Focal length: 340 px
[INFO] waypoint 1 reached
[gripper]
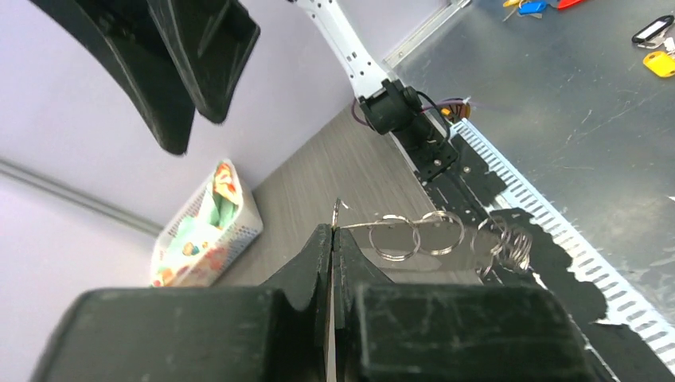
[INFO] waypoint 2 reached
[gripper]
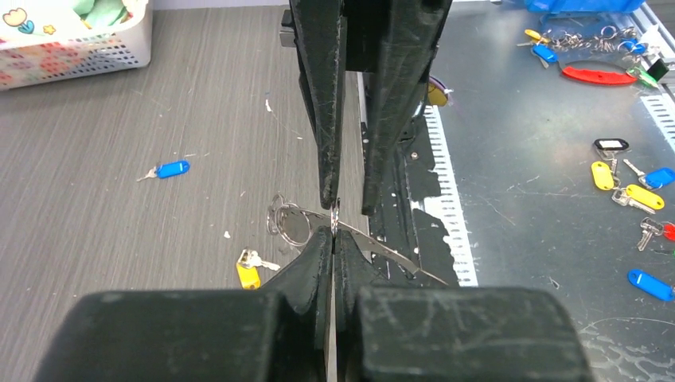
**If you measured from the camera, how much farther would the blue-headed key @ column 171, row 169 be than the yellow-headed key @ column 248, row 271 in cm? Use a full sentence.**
With the yellow-headed key @ column 248, row 271 set to zero depth, the blue-headed key @ column 171, row 169 sits at 7.8 centimeters.

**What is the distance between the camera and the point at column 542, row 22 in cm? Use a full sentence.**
From the lens, the point at column 542, row 22 is about 65.9 centimeters away.

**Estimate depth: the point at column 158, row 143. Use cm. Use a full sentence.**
Along the camera's viewing axis, the point at column 158, row 143 is 54.0 centimeters out.

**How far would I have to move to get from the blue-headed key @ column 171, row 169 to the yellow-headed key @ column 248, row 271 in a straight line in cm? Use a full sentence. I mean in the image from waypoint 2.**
In the real scene, the blue-headed key @ column 171, row 169 and the yellow-headed key @ column 248, row 271 are separated by 20.7 centimeters, point to point.

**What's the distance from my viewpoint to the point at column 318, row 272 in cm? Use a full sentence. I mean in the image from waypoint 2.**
The estimated depth of the point at column 318, row 272 from the camera is 9.4 centimeters.

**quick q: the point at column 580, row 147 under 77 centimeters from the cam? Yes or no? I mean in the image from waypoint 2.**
yes

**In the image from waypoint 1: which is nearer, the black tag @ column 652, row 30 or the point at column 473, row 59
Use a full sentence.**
Comparing how far the black tag @ column 652, row 30 and the point at column 473, row 59 are from the camera, the nearer is the black tag @ column 652, row 30.

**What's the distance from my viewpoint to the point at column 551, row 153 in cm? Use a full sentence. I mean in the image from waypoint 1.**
The photo places the point at column 551, row 153 at a depth of 47.5 centimeters.

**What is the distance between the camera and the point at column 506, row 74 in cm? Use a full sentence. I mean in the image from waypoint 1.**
The point at column 506, row 74 lies at roughly 59.1 centimeters from the camera.

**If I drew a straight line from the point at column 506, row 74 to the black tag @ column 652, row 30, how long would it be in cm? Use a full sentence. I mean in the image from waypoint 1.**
From the point at column 506, row 74 to the black tag @ column 652, row 30 it is 18.6 centimeters.

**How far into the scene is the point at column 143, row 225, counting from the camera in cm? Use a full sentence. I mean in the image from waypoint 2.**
The distance from the camera to the point at column 143, row 225 is 47.2 centimeters.

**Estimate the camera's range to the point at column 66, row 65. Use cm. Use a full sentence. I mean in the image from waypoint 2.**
Measured from the camera, the point at column 66, row 65 is 57.1 centimeters away.

